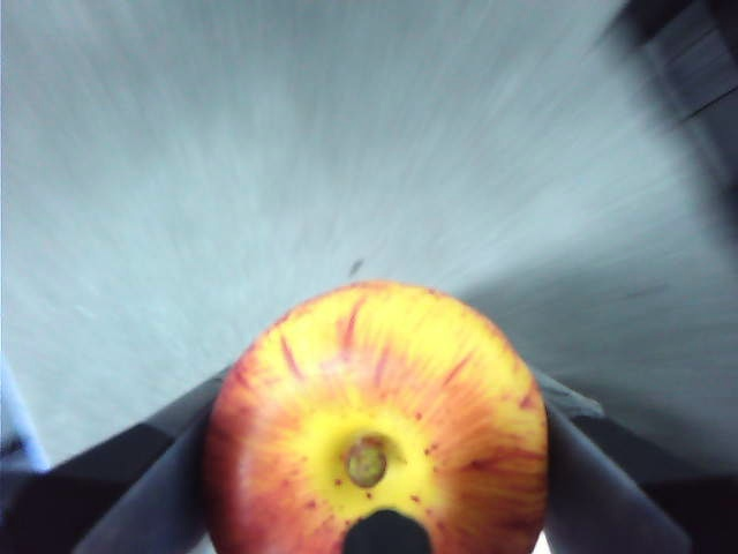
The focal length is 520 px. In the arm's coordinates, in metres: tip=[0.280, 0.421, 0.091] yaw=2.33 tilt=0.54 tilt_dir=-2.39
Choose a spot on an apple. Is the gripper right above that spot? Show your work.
Apple: at (374, 420)
Where the gripper would land: (377, 376)
Offset right in the picture ~ -0.002 m
Offset up in the picture ~ -0.006 m
Picture right, in the arm's axes = (cos(yaw), sin(yaw)) = (cos(2.33), sin(2.33)) = (-0.688, 0.725)
Picture up, in the arm's axes = (-sin(yaw), cos(yaw)) = (-0.725, -0.688)
Move = offset right * picture right + offset up * picture up = -0.002 * (-0.688, 0.725) + (-0.006) * (-0.725, -0.688) = (0.006, 0.003) m
New position = tip + move = (0.280, 0.421) + (0.006, 0.003) = (0.286, 0.424) m
Distance to move = sqrt(0.006**2 + 0.003**2) = 0.007 m
Lined up (within 0.02 m)? 0.007 < 0.02, so yes
